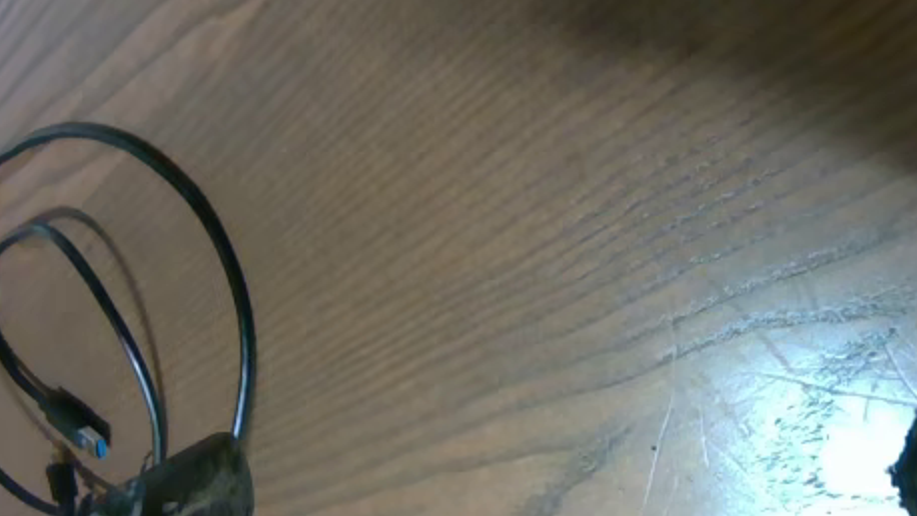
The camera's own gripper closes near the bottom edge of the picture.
How much further along its pointing direction must the tool tip go to reach the level of the plug at (79,425) (centimetres)? Format: JSON
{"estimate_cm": 17.6}

Is the gripper to the left of the plug at (79,425) in the image? Format: JSON
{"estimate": false}

